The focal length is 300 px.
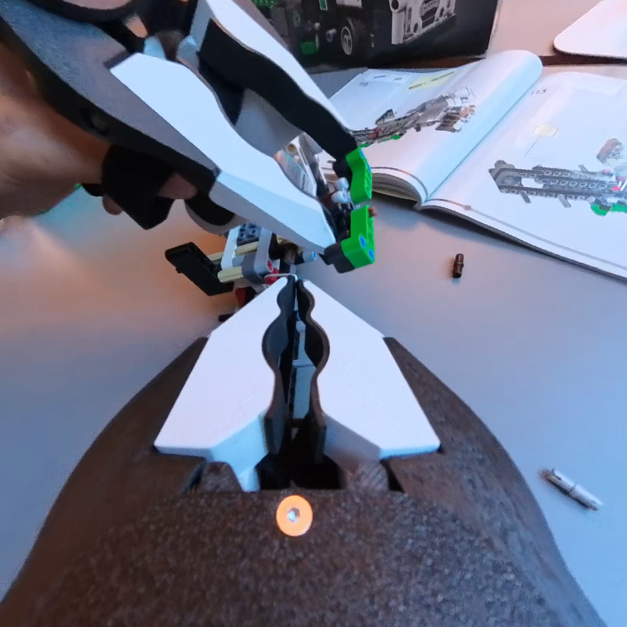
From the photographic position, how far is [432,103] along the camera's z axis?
0.261 m

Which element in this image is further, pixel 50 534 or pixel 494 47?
pixel 494 47

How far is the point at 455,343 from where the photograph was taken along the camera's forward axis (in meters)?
0.167

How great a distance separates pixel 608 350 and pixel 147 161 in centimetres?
22.1

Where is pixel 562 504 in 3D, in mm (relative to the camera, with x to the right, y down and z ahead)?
(100, 77, 124)

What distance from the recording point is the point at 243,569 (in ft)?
0.142

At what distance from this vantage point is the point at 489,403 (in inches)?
5.84

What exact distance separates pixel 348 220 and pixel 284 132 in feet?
0.213

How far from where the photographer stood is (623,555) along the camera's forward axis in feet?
0.372

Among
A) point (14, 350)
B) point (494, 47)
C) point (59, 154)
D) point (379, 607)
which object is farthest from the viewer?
point (494, 47)

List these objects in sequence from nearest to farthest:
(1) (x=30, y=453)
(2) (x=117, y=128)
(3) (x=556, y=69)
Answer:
(2) (x=117, y=128) < (1) (x=30, y=453) < (3) (x=556, y=69)

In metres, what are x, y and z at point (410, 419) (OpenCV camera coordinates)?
(0.023, 0.025, 0.071)

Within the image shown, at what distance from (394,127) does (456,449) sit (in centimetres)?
28.1

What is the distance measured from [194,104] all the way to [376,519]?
128 millimetres

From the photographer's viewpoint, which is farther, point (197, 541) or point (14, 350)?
point (14, 350)

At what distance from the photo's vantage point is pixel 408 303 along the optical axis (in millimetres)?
186

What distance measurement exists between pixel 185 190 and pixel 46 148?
0.051 m

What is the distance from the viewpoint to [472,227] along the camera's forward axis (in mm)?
206

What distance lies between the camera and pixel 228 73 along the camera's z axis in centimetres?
12.7

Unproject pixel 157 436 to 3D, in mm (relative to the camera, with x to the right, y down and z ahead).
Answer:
(-35, 28, 65)

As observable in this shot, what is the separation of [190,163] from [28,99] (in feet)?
0.215

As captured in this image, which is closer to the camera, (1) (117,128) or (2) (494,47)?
(1) (117,128)

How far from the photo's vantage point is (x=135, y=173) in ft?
0.362
